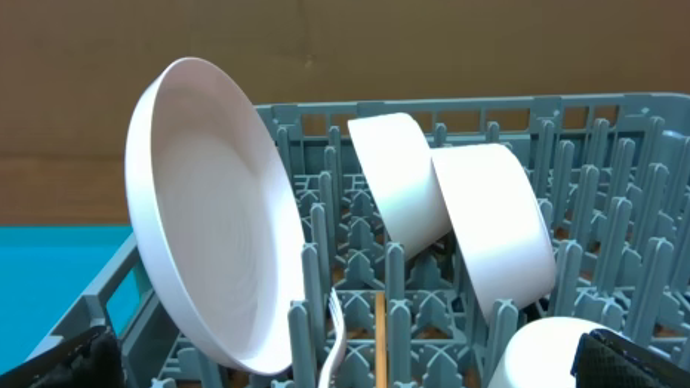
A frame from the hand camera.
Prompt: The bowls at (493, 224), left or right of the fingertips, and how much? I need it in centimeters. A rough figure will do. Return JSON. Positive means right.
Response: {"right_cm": 8}

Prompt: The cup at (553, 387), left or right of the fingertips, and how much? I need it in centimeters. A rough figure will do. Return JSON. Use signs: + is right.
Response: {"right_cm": 7}

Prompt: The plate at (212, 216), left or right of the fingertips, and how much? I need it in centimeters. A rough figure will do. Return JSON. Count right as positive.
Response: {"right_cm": -8}

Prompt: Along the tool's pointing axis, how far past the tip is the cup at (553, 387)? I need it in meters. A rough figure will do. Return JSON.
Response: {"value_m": 0.05}

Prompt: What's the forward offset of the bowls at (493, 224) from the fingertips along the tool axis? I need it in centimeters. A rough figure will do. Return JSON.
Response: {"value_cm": 16}

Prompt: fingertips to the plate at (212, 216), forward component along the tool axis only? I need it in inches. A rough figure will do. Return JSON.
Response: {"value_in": 7}

